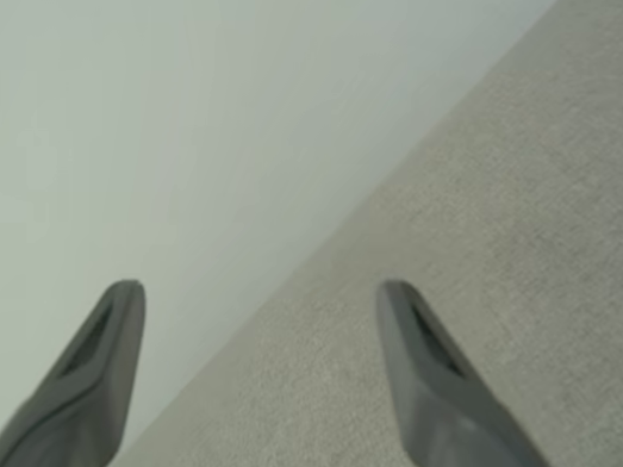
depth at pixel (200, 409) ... 46.8cm
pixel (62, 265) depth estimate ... 66.9cm
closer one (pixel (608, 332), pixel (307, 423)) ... Pixel (608, 332)
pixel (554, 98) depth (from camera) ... 34.0cm
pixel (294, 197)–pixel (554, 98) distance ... 35.0cm
